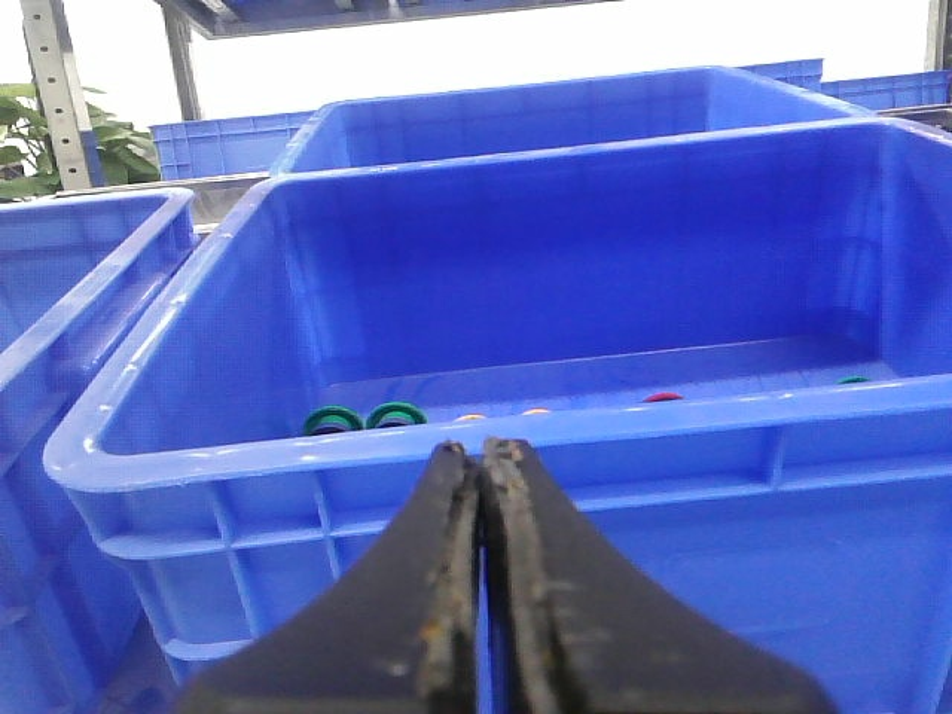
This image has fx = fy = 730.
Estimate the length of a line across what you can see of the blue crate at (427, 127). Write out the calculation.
Physical span: about 42.8 cm
Edges: (293, 140), (802, 90)
Apparent span = sqrt((802 - 293)^2 + (140 - 90)^2) = 511 px
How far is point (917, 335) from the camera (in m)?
0.469
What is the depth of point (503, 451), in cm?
11.1
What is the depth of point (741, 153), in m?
0.486
